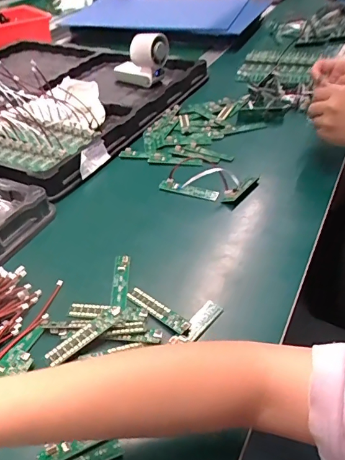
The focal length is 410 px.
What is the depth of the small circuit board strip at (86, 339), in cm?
40.9
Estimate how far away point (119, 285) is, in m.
0.47
